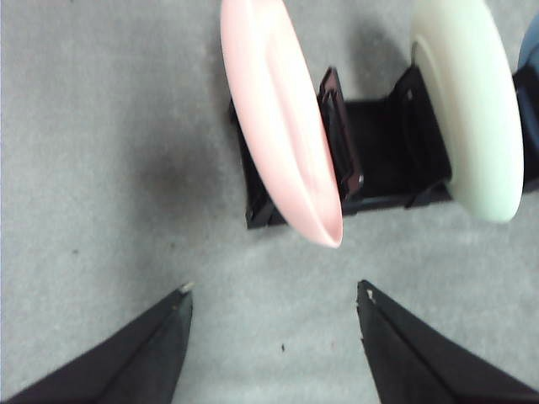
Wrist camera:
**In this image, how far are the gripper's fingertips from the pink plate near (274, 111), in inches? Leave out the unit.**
3.5

